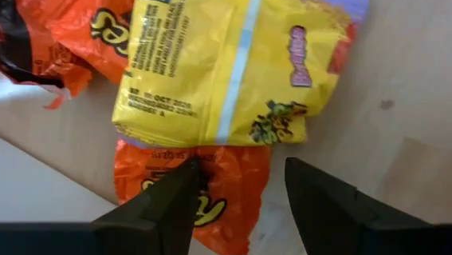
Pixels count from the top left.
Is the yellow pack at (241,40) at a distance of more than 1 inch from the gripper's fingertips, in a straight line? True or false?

True.

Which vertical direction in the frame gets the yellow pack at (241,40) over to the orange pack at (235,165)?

Down.

